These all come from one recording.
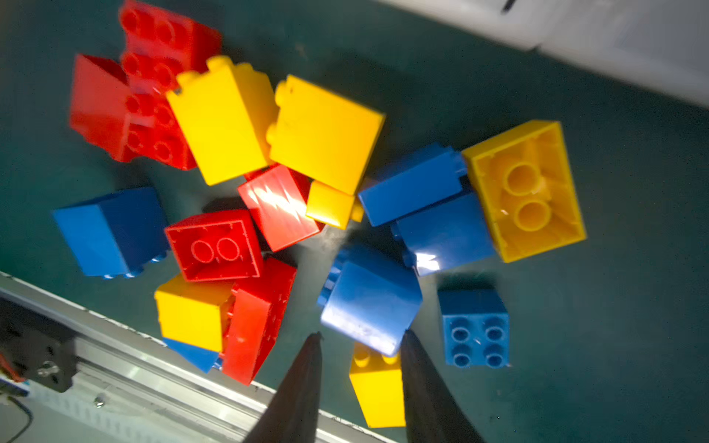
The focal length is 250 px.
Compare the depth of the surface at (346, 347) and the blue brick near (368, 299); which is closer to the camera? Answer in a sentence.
When the surface at (346, 347) and the blue brick near (368, 299) are compared by distance to the camera, the closer is the blue brick near (368, 299).

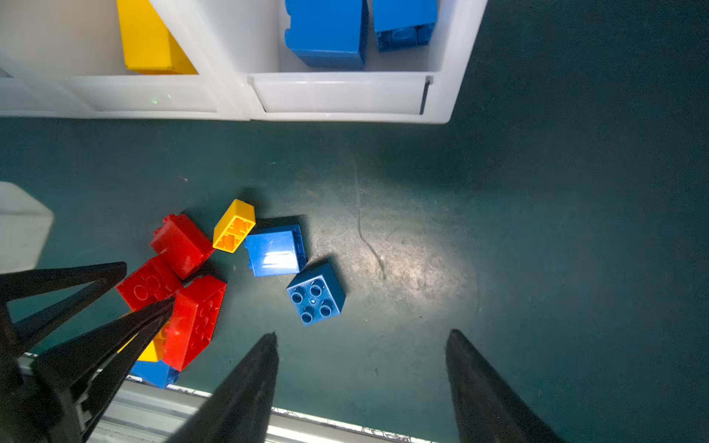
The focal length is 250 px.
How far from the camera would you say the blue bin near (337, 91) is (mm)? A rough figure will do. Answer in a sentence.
By my estimate, the blue bin near (337, 91) is 132 millimetres from the camera.

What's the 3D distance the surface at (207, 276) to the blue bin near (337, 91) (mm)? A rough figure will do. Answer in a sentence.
The estimated distance from the blue bin near (337, 91) to the surface at (207, 276) is 181 millimetres.

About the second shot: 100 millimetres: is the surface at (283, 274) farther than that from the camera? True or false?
true

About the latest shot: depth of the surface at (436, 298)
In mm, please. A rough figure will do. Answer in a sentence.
Measured from the camera, the surface at (436, 298) is 192 millimetres away.

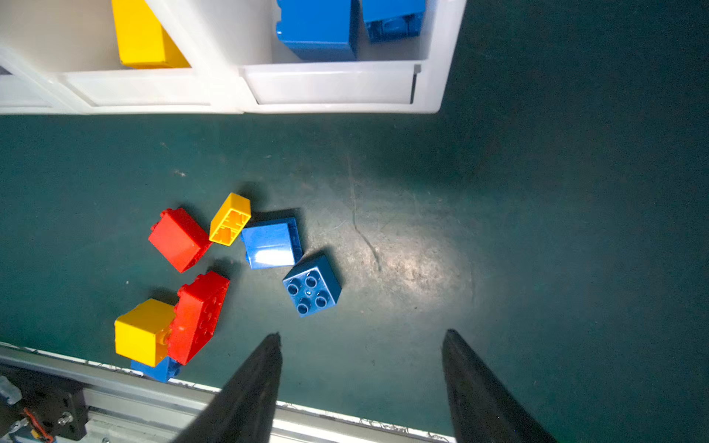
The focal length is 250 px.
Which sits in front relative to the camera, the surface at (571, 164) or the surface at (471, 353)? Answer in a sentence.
Looking at the surface at (571, 164) and the surface at (471, 353), the camera sits closer to the surface at (471, 353).

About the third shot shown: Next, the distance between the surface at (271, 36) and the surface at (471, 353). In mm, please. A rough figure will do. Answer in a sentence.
The straight-line distance between the surface at (271, 36) and the surface at (471, 353) is 199 millimetres.

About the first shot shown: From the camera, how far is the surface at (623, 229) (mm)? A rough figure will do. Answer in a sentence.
The range from the camera to the surface at (623, 229) is 123 millimetres.

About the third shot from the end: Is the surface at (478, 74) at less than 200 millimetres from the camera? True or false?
true

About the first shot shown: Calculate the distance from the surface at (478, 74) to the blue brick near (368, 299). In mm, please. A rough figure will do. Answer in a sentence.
The distance separating the surface at (478, 74) and the blue brick near (368, 299) is roughly 108 millimetres.

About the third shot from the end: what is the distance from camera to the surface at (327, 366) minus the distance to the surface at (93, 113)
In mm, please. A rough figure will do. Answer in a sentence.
Subtracting the depth of the surface at (93, 113) from that of the surface at (327, 366) gives 50 millimetres.

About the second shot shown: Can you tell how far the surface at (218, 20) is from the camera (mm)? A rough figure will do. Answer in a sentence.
Looking through the camera, the surface at (218, 20) is about 113 millimetres away.

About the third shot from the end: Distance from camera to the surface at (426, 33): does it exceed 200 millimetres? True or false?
false

